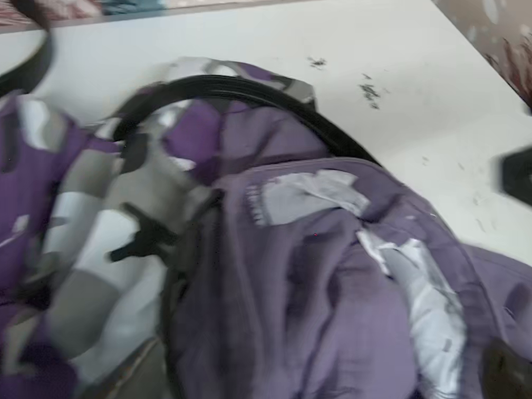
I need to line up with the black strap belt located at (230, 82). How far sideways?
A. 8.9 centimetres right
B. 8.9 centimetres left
B. 8.9 centimetres left

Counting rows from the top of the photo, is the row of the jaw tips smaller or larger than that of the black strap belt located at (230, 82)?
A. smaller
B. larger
B. larger

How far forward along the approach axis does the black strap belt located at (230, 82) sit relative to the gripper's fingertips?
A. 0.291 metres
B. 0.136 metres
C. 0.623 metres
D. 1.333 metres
A. 0.291 metres

